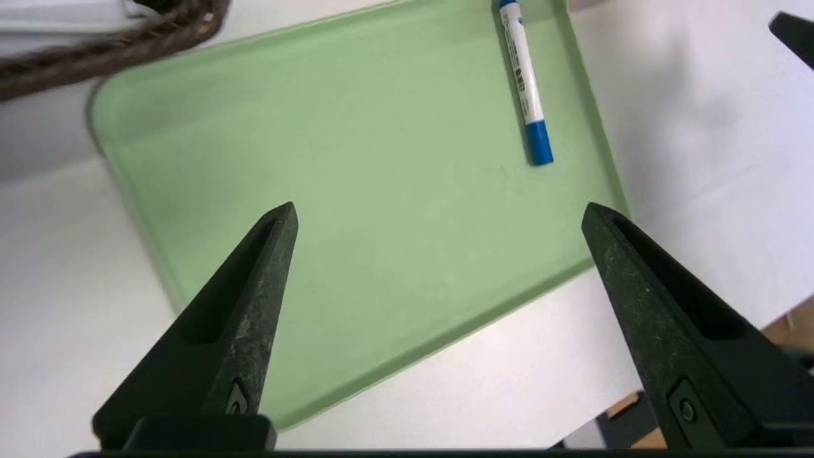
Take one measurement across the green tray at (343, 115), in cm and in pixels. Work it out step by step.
True span ~ 39.0 cm
Edges: (159, 271), (585, 73)
Span in the image = sqrt((585 - 159)**2 + (271 - 73)**2) = 470 px
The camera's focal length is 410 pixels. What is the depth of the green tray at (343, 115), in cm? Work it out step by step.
Distance from the camera = focal length * true span / span in the image = 410 * 39.0 / 470 = 34.0 cm
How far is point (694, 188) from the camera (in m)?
0.426
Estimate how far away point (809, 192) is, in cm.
48.1
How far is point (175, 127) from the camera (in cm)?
28.2
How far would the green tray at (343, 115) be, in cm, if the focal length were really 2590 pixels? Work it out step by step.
Distance from the camera = focal length * true span / span in the image = 2590 * 39.0 / 470 = 214.9 cm
